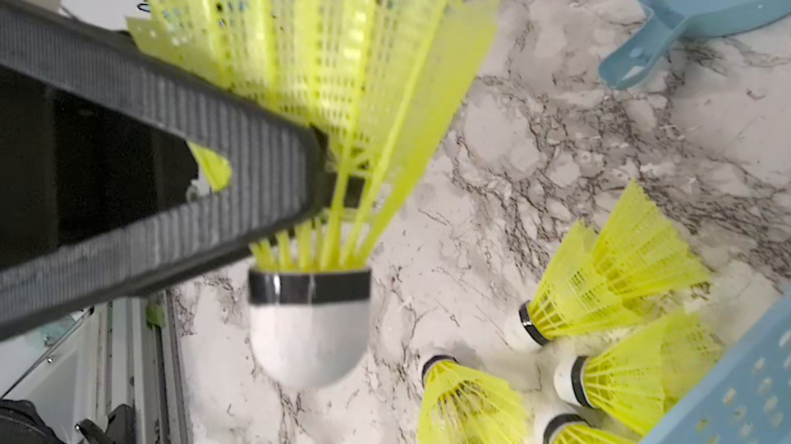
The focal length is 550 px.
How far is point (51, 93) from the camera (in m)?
0.098
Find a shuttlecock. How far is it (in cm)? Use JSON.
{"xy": [472, 409], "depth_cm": 29.9}
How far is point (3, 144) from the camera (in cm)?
9.2
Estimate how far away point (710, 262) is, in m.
0.312
